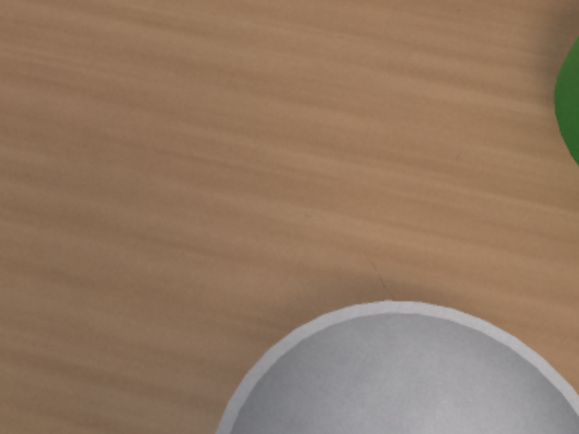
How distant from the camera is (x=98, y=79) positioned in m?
0.235

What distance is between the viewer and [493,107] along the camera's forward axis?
9.41 inches

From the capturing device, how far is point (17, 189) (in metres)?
0.213

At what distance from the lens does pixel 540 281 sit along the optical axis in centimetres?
21.0

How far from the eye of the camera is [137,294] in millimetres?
200

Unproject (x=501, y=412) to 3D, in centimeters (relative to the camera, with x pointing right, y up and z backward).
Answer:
(5.1, -4.7, -18.0)

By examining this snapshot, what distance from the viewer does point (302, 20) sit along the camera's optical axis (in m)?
0.253

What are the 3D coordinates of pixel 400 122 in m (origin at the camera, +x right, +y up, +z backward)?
(0.035, 0.030, -0.234)

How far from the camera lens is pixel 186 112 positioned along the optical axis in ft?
0.757

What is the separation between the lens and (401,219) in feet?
0.711

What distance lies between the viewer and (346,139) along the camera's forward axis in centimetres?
22.9
